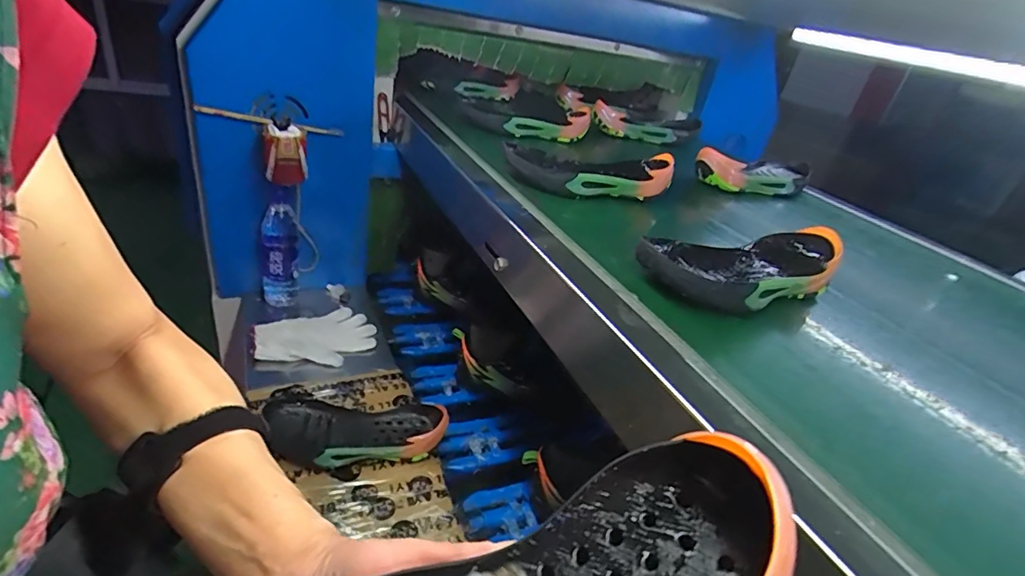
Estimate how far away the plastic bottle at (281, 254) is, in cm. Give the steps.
Edge pixels: (279, 203), (278, 307)
Actual span ≈ 19.5 cm
Span in pixels = √((279 − 278)² + (307 − 203)²) = 104 px
Focal length ≈ 500 px
Depth = focal length × actual span ÷ span in pixels = 500 × 19.5 ÷ 104 = 93.8 cm
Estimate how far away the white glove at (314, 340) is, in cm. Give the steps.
Edge pixels: (253, 356), (377, 329)
Actual span ≈ 22.4 cm
Span in pixels = √((377 − 253)² + (356 − 329)²) = 127 px
Depth = focal length × actual span ÷ span in pixels = 500 × 22.4 ÷ 127 = 88.2 cm
